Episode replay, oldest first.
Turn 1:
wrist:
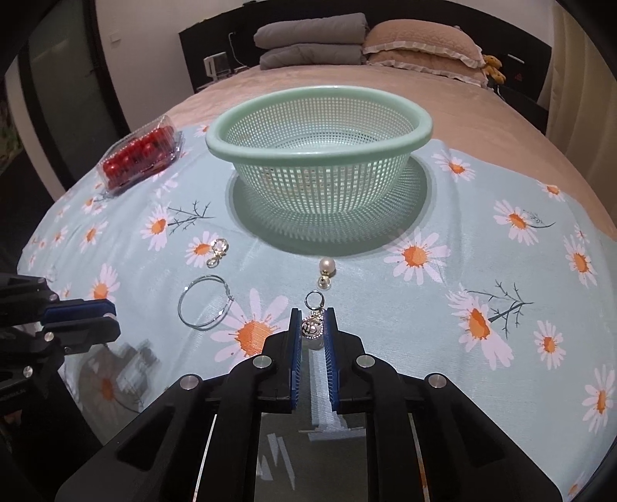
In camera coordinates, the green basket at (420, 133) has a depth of 14.1 centimeters.
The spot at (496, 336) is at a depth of 11.8 centimeters.
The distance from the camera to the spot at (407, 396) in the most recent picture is 6.4 centimeters.
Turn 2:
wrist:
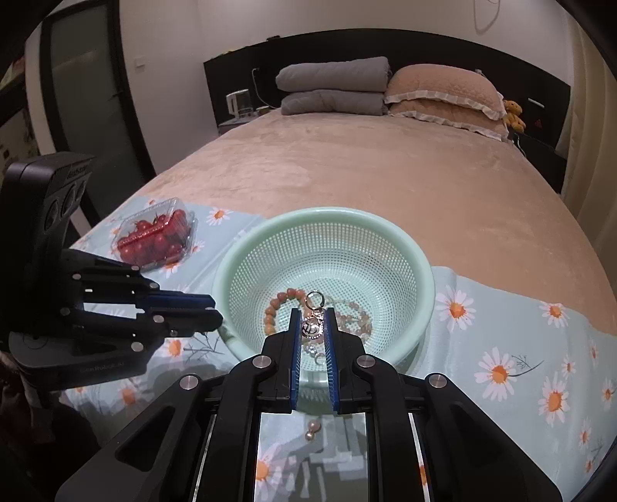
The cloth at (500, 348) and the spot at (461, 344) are 5.6 centimeters apart.
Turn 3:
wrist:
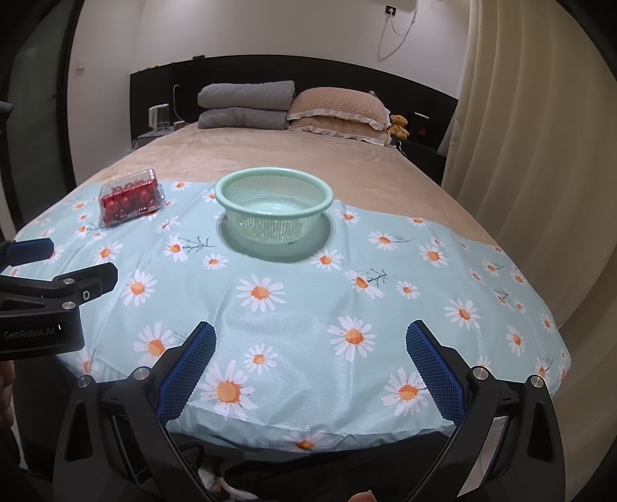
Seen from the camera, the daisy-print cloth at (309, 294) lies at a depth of 32.5 centimeters.
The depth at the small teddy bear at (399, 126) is 158.6 centimeters.
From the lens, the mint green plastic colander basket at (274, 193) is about 51.1 centimeters away.
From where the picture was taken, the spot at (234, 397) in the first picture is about 6.1 centimeters away.
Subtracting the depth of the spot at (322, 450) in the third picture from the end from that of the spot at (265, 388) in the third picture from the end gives -2.8 centimeters.
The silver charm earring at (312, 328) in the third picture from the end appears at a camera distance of 14.3 centimeters.
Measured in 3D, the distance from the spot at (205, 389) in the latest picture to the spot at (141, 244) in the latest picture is 28.4 centimeters.
